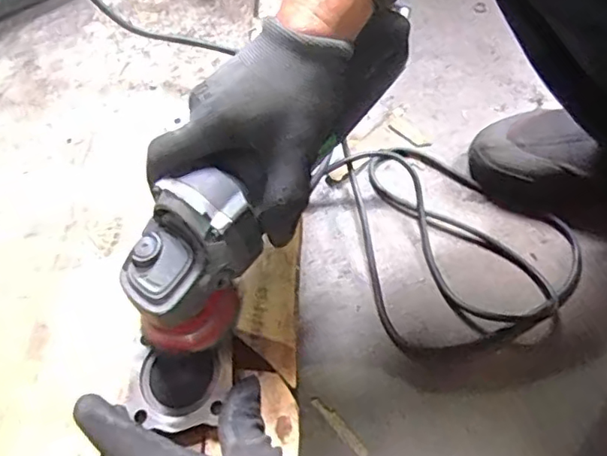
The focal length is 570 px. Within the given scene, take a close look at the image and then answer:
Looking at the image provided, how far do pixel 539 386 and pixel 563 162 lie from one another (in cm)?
20.8

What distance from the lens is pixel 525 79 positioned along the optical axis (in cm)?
66.6

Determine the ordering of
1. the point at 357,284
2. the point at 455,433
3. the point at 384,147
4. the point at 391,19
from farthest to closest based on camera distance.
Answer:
the point at 384,147, the point at 357,284, the point at 455,433, the point at 391,19

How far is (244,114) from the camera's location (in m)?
0.334

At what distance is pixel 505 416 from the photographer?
1.664 ft

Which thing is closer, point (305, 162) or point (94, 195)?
point (305, 162)

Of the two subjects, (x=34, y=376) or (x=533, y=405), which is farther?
(x=533, y=405)

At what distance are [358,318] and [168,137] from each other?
272 mm

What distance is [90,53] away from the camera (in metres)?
0.538

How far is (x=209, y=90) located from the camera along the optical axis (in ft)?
1.135

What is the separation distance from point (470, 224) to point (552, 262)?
83 millimetres

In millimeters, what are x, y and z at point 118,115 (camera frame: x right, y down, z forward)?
(-168, -104, 503)

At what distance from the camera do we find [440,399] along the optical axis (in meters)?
0.513

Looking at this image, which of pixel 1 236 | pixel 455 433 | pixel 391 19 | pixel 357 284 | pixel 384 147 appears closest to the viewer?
pixel 391 19

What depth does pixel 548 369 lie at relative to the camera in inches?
20.48

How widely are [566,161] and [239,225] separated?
370 mm

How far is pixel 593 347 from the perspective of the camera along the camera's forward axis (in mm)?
524

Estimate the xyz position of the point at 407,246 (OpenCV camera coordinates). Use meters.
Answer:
(0.102, 0.014, 0.571)

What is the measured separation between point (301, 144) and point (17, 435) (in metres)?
0.263

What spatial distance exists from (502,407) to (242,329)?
24.2 cm

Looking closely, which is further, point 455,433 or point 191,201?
point 455,433

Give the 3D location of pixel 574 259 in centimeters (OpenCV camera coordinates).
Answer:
(26.1, 2.7, 56.4)

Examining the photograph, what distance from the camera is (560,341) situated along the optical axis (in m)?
0.529
